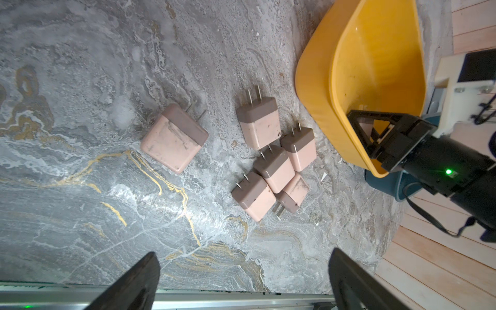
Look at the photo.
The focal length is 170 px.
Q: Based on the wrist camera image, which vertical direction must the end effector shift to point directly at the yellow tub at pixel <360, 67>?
up
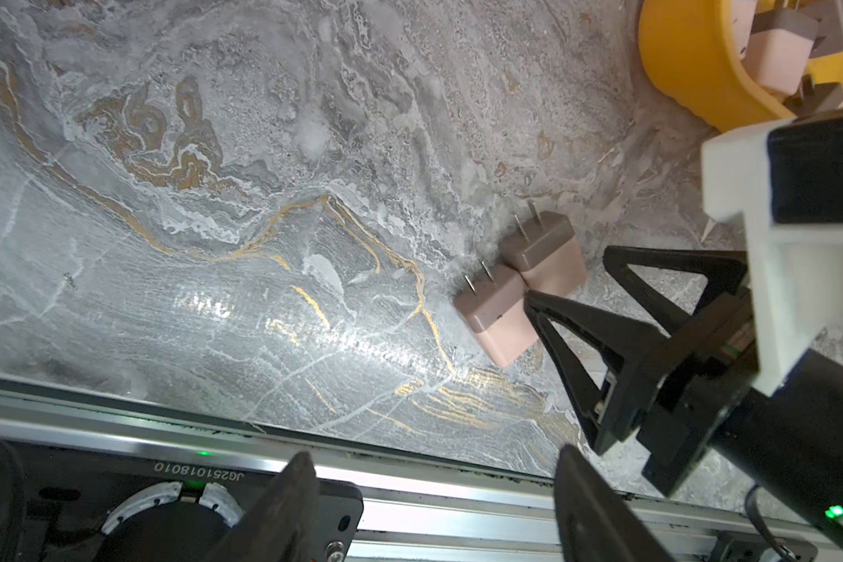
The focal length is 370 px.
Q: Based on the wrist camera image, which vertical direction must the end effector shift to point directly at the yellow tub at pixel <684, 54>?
up
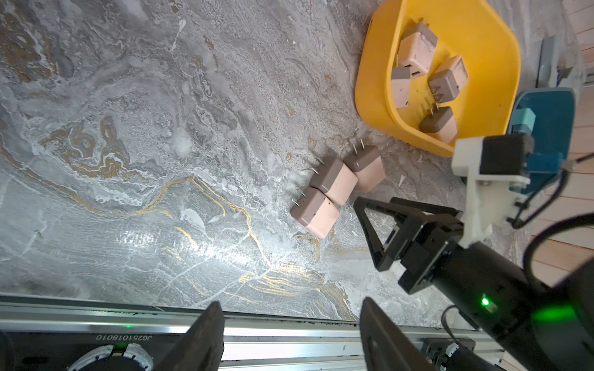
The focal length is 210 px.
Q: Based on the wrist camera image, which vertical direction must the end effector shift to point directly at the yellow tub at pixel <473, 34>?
up
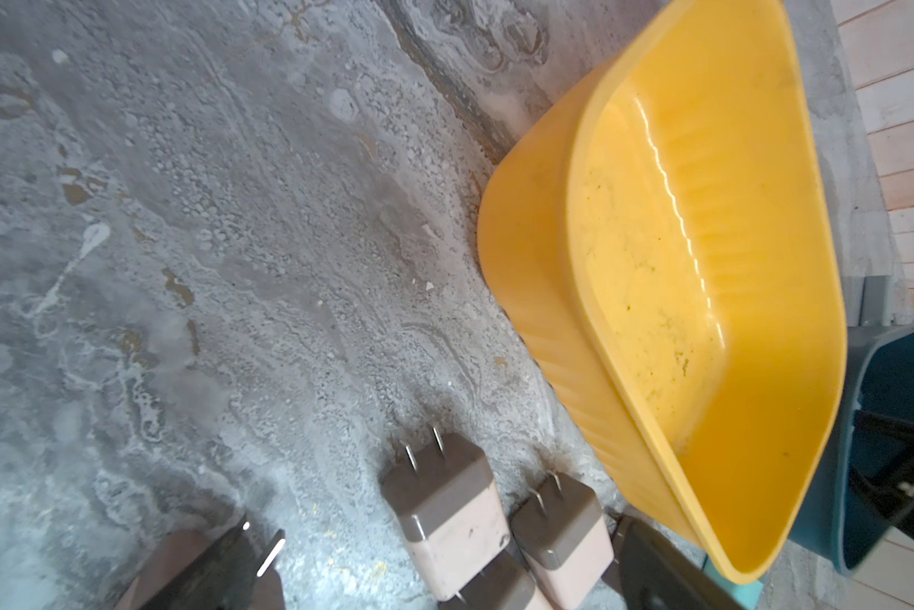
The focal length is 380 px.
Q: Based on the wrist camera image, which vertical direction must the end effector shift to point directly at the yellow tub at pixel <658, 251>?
up
